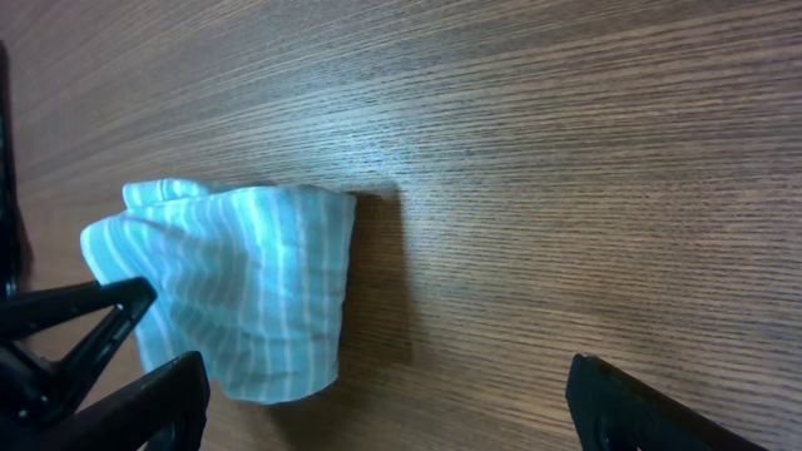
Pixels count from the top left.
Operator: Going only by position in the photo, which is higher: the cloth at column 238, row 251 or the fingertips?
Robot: the cloth at column 238, row 251
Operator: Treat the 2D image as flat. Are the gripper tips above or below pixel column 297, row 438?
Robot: above
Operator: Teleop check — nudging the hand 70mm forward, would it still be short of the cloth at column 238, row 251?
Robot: yes
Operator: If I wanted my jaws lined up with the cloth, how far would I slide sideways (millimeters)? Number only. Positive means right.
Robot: -75
